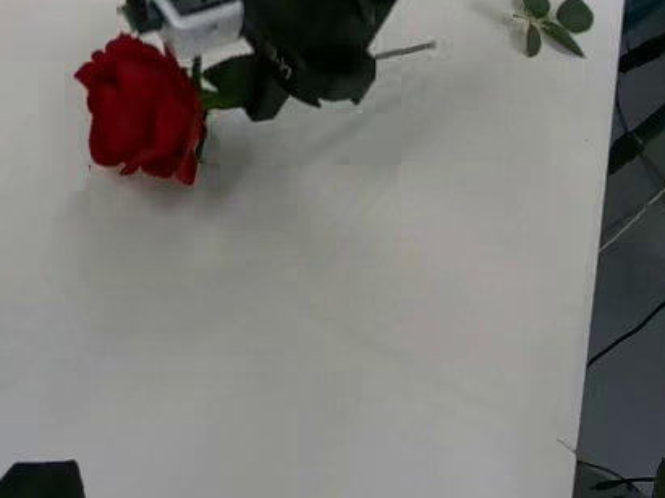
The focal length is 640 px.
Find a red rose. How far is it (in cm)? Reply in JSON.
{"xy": [139, 105], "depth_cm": 35.8}
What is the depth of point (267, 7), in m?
0.361
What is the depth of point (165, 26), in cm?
32.2
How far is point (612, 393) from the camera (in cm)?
141.2
